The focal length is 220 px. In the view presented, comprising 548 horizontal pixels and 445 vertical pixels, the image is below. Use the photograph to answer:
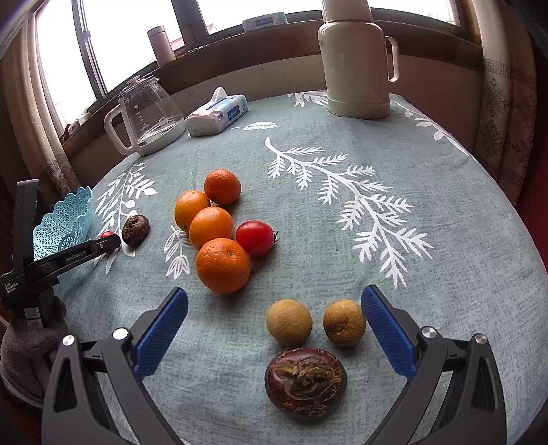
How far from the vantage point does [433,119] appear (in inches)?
20.60

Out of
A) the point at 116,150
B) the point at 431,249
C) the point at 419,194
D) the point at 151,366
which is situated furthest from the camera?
the point at 116,150

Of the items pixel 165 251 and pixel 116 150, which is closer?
pixel 165 251

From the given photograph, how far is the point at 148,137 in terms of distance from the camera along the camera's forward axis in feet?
1.461

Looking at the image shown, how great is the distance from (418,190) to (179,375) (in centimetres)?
25.5

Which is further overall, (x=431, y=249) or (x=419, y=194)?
(x=419, y=194)

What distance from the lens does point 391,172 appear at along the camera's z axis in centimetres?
20.2

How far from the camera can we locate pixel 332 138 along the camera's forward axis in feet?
0.899

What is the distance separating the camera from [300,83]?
1.733ft

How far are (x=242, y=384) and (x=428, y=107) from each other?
2.701 feet

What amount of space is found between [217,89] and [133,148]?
0.842 ft

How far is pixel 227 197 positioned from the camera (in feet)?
0.699

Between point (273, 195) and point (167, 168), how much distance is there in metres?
0.231

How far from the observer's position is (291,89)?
0.544m

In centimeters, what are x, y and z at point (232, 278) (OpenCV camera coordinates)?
(-2.7, 3.7, 13.6)

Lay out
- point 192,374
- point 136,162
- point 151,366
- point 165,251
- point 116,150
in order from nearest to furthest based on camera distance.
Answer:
point 151,366, point 192,374, point 165,251, point 136,162, point 116,150

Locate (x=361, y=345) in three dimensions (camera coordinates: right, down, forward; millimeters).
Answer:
(52, 72, 104)

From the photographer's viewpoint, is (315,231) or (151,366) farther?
(315,231)

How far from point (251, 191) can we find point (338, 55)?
0.274 meters

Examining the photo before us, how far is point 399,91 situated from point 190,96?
26.12 inches

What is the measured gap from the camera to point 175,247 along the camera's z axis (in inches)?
7.85

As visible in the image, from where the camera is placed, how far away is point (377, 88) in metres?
0.280

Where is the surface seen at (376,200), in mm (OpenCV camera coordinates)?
(94, -20, 180)
